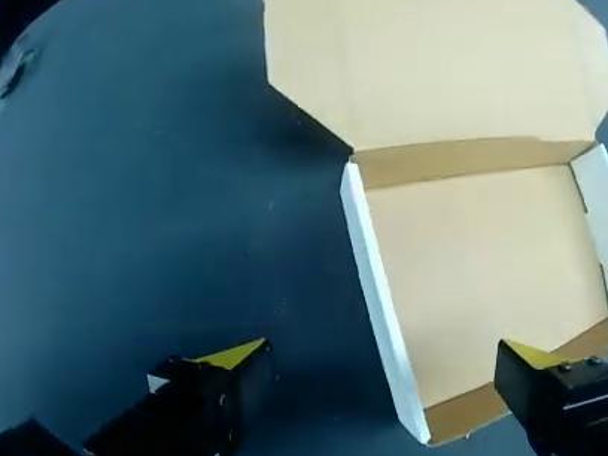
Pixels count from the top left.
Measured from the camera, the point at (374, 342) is 7 inches away.
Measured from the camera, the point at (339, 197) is 7 inches away.
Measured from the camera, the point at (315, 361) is 6 inches away.
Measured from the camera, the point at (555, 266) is 7 inches away.
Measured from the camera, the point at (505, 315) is 6 inches away.
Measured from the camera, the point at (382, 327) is 6 inches away.
